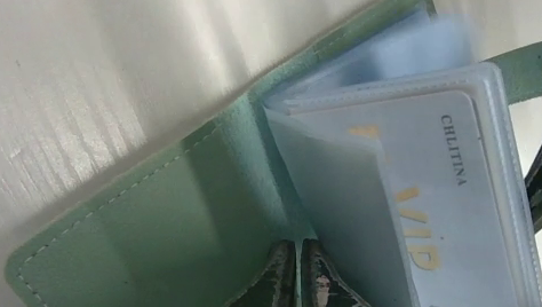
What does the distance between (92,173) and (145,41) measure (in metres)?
0.04

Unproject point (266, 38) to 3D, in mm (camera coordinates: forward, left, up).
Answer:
(146, 1, 33)

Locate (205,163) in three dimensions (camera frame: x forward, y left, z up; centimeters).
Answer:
(13.6, 1.8, -0.3)

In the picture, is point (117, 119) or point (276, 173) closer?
point (117, 119)

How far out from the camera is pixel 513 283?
0.10 metres

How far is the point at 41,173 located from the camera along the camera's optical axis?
0.11m

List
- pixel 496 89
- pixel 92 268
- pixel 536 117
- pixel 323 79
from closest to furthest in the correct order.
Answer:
pixel 496 89, pixel 92 268, pixel 323 79, pixel 536 117

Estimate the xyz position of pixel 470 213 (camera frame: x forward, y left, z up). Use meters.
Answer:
(0.103, -0.043, -0.013)

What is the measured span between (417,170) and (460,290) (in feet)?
0.10

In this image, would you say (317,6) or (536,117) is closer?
(317,6)

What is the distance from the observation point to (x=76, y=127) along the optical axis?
11.7 centimetres

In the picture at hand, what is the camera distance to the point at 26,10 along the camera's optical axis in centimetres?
11.1

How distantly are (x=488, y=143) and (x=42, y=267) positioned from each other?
0.10 metres

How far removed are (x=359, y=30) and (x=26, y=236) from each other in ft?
0.38

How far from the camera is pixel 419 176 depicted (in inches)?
4.18

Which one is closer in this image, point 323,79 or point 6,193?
point 6,193

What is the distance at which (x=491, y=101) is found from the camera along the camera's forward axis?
0.307ft

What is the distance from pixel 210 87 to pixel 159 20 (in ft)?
0.07

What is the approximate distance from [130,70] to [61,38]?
0.054 feet

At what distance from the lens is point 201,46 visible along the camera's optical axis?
135 millimetres

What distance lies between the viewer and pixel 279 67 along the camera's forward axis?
0.486ft

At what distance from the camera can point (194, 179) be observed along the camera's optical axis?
0.13m

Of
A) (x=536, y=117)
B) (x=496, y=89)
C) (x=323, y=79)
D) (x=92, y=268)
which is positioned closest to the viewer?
(x=496, y=89)
